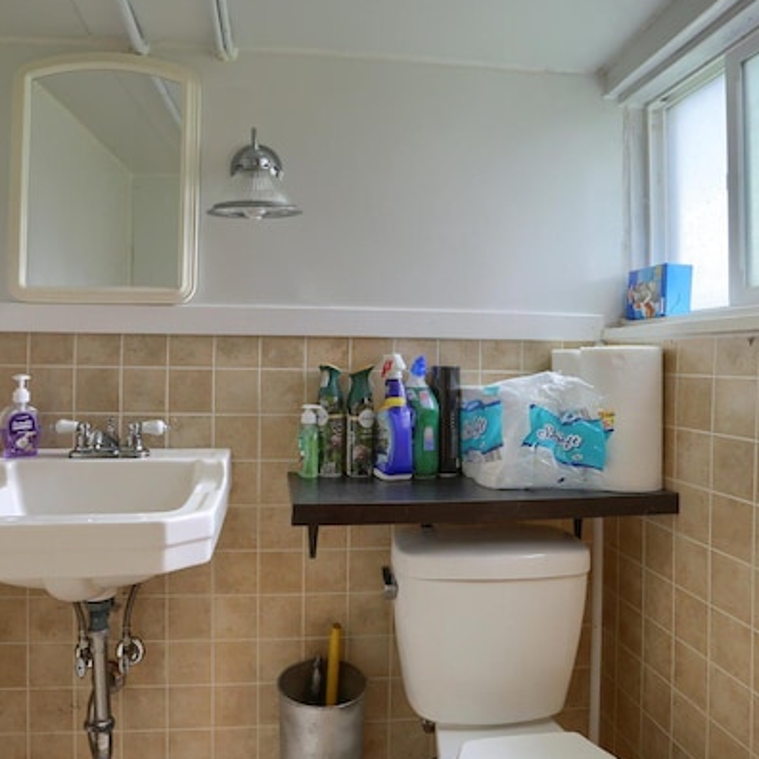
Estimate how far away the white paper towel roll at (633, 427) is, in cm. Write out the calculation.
Edge pixels: (622, 344), (625, 492)
Real span ≈ 33.0 cm
Span in the image = √((625 - 622)² + (492 - 344)²) = 148 px
Focal length ≈ 550 px
Distance = focal length × real span / span in the image = 550 × 33.0 / 148 = 122.6 cm
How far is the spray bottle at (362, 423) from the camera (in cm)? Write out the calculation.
Edge pixels: (361, 370), (360, 478)
Real span ≈ 27.0 cm
Span in the image = √((361 - 360)² + (478 - 370)²) = 108 px
Distance = focal length × real span / span in the image = 550 × 27.0 / 108 = 137.5 cm
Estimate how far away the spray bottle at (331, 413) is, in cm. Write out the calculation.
Edge pixels: (331, 365), (333, 477)
Real span ≈ 28.3 cm
Span in the image = √((333 - 331)² + (477 - 365)²) = 112 px
Distance = focal length × real span / span in the image = 550 × 28.3 / 112 = 139.0 cm
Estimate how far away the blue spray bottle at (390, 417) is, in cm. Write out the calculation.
Edge pixels: (393, 355), (393, 480)
Real span ≈ 29.7 cm
Span in the image = 480 - 355 = 125 px
Distance = focal length × real span / span in the image = 550 × 29.7 / 125 = 130.7 cm
